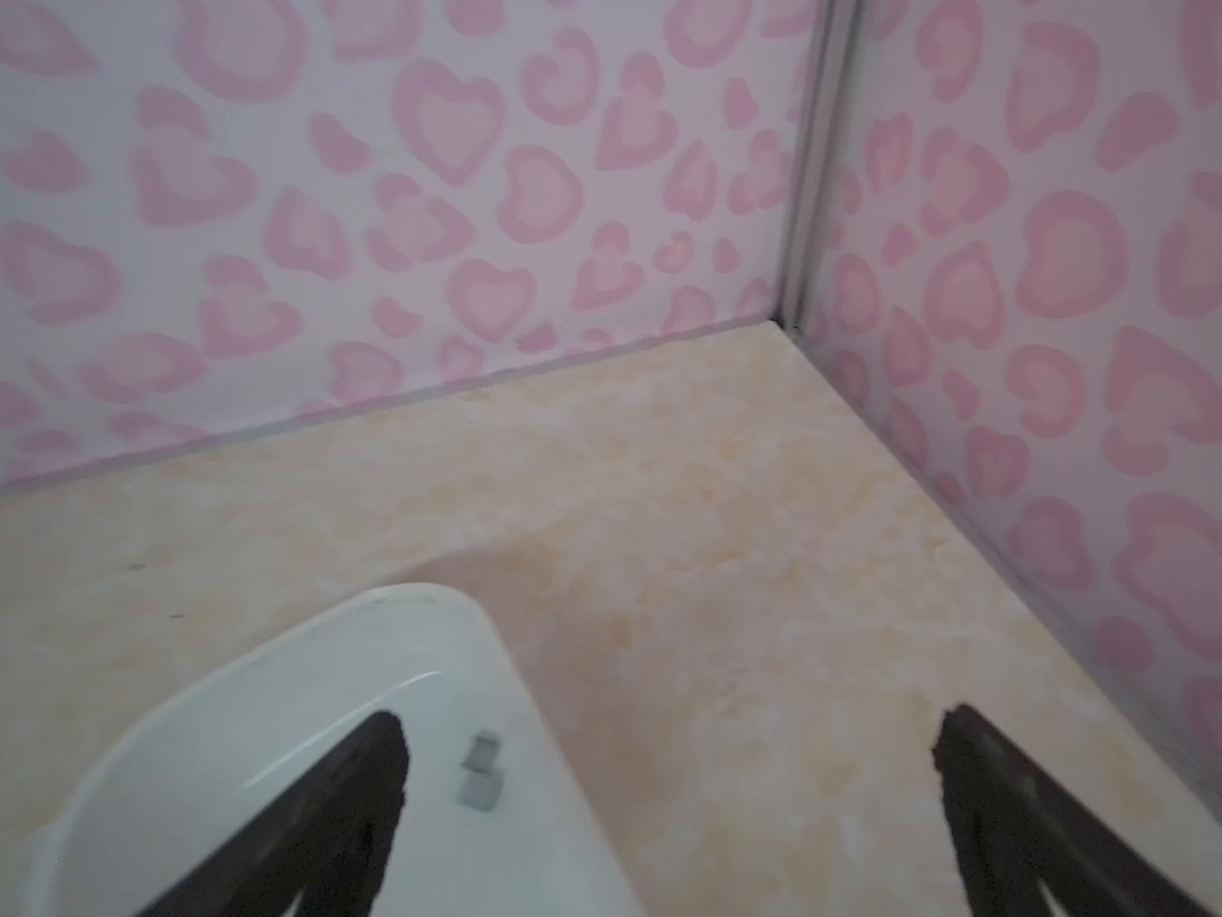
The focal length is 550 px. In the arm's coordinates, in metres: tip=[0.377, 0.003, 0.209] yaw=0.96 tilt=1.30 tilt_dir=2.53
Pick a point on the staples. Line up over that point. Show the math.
Staples: at (478, 771)
Spot straight below the gripper: below the picture
Gap right in the picture ≈ -0.088 m
Gap up in the picture ≈ 0.058 m
Picture right, in the arm's axes = (cos(yaw), sin(yaw)) = (cos(0.96), sin(0.96)) = (0.574, 0.819)
Picture up, in the arm's axes = (-sin(yaw), cos(yaw)) = (-0.819, 0.574)
Move = gap right * picture right + gap up * picture up = -0.088 * (0.574, 0.819) + 0.058 * (-0.819, 0.574) = (-0.098, -0.039) m
Target = tip + move = (0.377, 0.003) + (-0.098, -0.039) = (0.279, -0.036) m
Length of the move = sqrt((-0.098)^2 + (-0.039)^2) = 0.105 m
Already lined up (within 0.02 m)? 0.105 >= 0.02, so no
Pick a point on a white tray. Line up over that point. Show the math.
White tray: at (312, 680)
Spot straight below the gripper: below the picture
Gap right in the picture ≈ -0.166 m
Gap up in the picture ≈ 0.084 m
Picture right, in the arm's axes = (cos(yaw), sin(yaw)) = (cos(0.96), sin(0.96)) = (0.574, 0.819)
Picture up, in the arm's axes = (-sin(yaw), cos(yaw)) = (-0.819, 0.574)
Move = gap right * picture right + gap up * picture up = -0.166 * (0.574, 0.819) + 0.084 * (-0.819, 0.574) = (-0.164, -0.088) m
Target = tip + move = (0.377, 0.003) + (-0.164, -0.088) = (0.213, -0.085) m
Length of the move = sqrt((-0.164)^2 + (-0.088)^2) = 0.186 m
Already lined up (within 0.02 m)? 0.186 >= 0.02, so no
